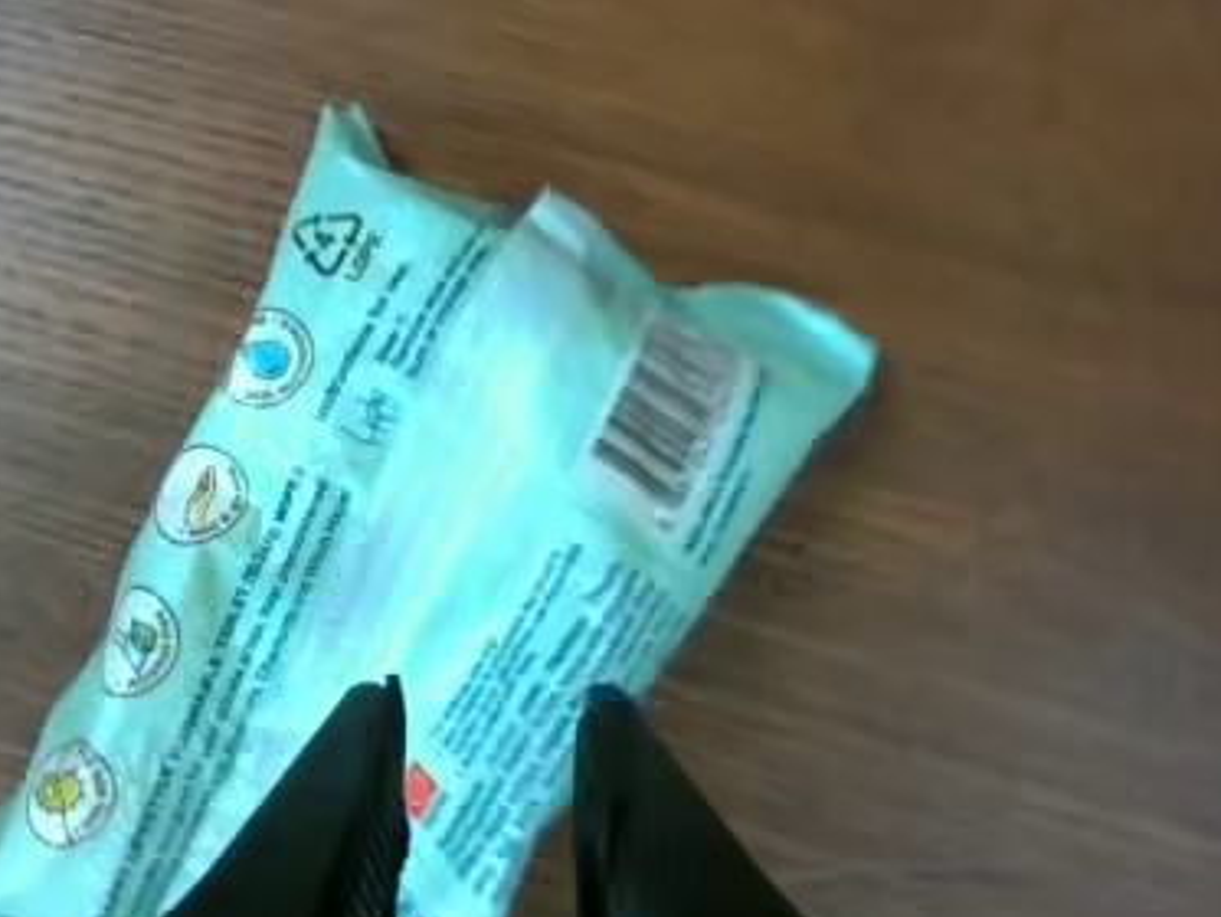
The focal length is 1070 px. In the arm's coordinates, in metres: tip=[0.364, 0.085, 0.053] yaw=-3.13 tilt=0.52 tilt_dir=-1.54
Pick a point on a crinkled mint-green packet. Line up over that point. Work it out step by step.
Crinkled mint-green packet: pixel (433, 614)
Where the gripper would land: (489, 653)
Offset right in the image ≈ -0.007 m
Offset up in the image ≈ 0.004 m
Image right, in the arm's axes = (cos(yaw), sin(yaw)) = (cos(-3.13), sin(-3.13)) = (-1.000, -0.012)
Image up, in the arm's axes = (-sin(yaw), cos(yaw)) = (0.012, -1.000)
Move = offset right × image right + offset up × image up = -0.007 × (-1.000, -0.012) + 0.004 × (0.012, -1.000) = (0.007, -0.004) m
Target = tip + move = (0.364, 0.085) + (0.007, -0.004) = (0.371, 0.081) m
Length of the move = √(0.007² + (-0.004)²) = 0.008 m
Lined up to begin with (within 0.02 m)? 0.008 < 0.02, so yes
